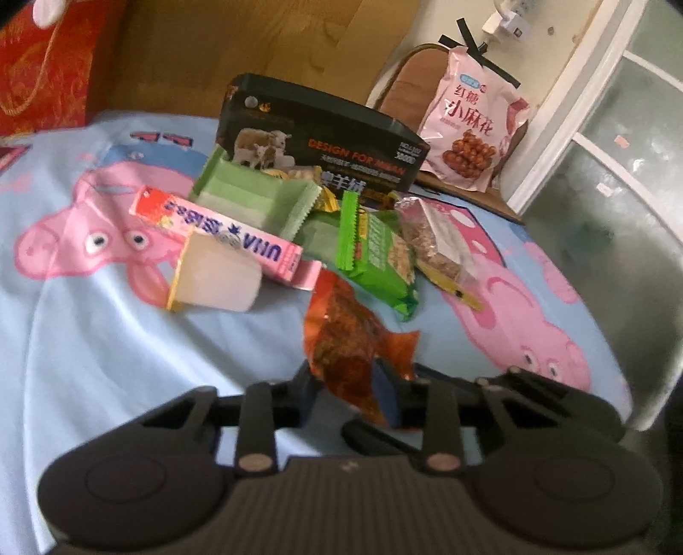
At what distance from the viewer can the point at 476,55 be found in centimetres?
42.6

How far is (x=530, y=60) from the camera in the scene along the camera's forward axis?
0.452m

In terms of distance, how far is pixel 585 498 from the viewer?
0.123 feet

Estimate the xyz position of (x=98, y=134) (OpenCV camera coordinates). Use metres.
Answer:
(-0.275, -0.174, 0.233)

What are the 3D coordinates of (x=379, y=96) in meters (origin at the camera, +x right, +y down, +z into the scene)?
(0.051, -0.330, 0.459)

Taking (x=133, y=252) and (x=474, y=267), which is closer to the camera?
(x=133, y=252)

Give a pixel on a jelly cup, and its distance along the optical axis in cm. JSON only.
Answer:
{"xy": [217, 278], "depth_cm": 14.5}

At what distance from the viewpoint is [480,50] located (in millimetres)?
420

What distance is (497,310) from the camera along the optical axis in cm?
28.7

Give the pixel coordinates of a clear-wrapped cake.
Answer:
[435, 243]

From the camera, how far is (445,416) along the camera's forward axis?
75 millimetres

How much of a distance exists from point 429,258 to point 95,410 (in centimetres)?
23.7

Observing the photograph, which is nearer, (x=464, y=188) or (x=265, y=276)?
(x=265, y=276)

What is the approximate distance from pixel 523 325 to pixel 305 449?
0.851 feet

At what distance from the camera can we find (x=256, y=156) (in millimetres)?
257

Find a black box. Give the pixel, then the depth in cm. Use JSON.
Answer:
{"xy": [316, 136], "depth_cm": 25.5}

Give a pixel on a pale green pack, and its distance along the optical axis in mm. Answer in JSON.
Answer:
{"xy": [255, 198], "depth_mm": 195}

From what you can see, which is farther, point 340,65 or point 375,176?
point 340,65

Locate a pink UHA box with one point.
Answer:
(222, 232)

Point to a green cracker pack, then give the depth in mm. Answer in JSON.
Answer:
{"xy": [381, 255], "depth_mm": 203}

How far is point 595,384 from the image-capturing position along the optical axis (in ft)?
0.957

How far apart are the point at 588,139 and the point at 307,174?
2.113 feet

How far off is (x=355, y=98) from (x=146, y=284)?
1.508 feet
